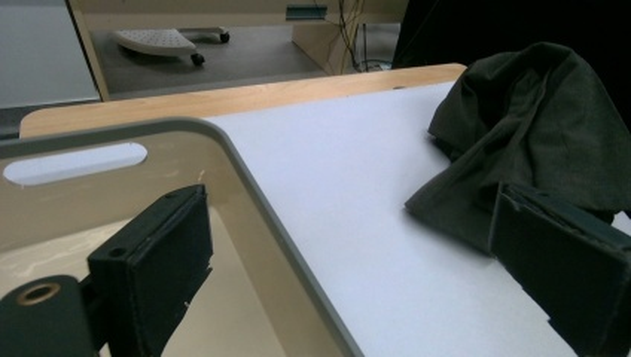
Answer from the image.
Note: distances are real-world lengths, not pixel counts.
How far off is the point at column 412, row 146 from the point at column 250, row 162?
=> about 8.5 in
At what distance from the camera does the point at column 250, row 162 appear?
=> about 14.1 in
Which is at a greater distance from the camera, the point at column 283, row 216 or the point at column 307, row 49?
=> the point at column 307, row 49
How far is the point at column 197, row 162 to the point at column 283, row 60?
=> about 70.4 in
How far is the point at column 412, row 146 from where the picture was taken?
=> about 17.1 in
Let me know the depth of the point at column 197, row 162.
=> about 10.6 in
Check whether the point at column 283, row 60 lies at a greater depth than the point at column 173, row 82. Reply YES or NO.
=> YES
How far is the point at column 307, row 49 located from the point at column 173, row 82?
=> about 33.5 in
